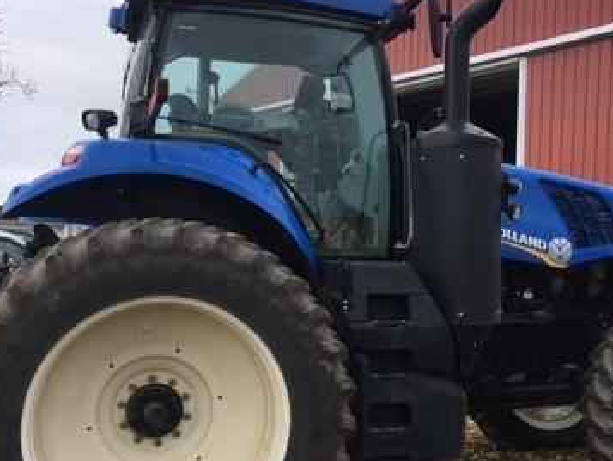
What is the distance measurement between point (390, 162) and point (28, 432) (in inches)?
76.8

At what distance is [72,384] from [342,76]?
1779 mm

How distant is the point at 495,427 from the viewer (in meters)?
5.95

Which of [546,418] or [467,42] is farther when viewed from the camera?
[546,418]

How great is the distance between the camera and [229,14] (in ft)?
13.7

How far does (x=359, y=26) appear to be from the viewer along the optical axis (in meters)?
4.35

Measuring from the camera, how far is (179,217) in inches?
156

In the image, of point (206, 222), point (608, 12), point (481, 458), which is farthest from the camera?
point (608, 12)

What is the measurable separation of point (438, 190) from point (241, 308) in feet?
3.74

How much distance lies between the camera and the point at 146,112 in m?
4.02

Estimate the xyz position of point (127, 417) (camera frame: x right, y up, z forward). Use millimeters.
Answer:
(-674, -705, 3638)

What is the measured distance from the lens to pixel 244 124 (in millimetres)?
4177

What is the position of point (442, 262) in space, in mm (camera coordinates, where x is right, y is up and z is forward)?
(591, -138, 4151)

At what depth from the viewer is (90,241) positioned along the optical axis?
343 cm

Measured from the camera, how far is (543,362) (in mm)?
5118

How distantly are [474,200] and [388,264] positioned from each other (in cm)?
47

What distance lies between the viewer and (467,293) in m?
4.15

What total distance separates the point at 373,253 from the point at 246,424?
1.02 m

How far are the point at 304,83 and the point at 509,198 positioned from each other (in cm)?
122

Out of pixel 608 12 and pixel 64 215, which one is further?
pixel 608 12

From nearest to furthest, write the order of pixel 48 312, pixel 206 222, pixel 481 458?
pixel 48 312, pixel 206 222, pixel 481 458

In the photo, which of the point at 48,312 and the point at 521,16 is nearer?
the point at 48,312

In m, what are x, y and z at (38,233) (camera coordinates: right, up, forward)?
(-1.25, -0.02, 4.59)
